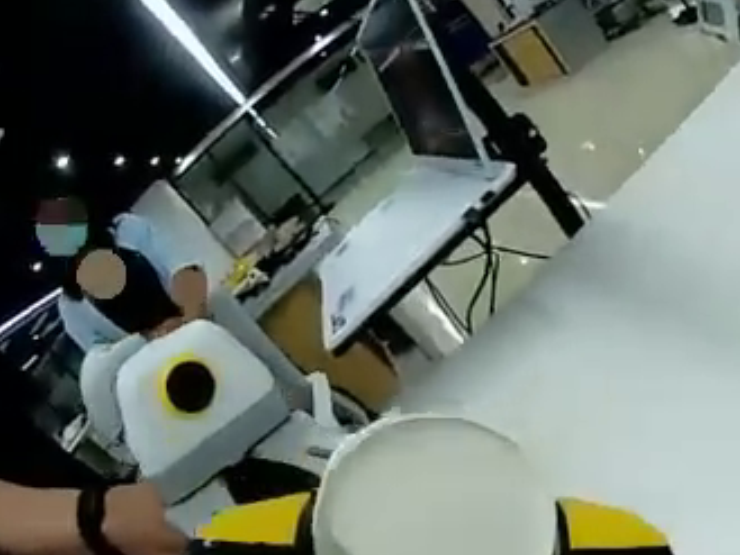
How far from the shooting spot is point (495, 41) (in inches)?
174.60

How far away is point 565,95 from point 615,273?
3912mm

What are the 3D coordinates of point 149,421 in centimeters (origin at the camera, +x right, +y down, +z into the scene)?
(-9.4, 5.9, 17.7)

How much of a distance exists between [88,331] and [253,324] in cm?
56.3

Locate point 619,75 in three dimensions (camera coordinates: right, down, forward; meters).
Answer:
(1.963, -1.648, 3.172)

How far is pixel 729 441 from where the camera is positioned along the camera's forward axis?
232 mm

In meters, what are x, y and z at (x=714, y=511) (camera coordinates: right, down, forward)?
(0.204, 0.146, 0.207)

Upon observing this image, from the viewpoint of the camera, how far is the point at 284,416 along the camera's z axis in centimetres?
22.1

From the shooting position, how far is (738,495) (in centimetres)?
20.0

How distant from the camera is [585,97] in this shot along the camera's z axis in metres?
3.302

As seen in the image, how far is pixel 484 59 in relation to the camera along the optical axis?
16.605ft

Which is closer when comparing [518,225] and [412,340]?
[412,340]

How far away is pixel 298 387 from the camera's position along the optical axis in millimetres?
1143

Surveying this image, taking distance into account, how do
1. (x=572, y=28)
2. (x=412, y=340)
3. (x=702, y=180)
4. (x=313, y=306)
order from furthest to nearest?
(x=572, y=28)
(x=412, y=340)
(x=313, y=306)
(x=702, y=180)

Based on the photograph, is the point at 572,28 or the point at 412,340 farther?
the point at 572,28

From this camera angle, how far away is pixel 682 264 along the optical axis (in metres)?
0.387

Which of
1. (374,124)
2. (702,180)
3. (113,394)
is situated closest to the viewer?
(113,394)

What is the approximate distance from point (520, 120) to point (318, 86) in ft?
16.972

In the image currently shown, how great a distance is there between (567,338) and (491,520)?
39.4cm

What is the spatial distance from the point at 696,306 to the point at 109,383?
42.9cm

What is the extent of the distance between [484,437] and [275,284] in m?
1.787

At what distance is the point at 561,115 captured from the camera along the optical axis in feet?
11.011
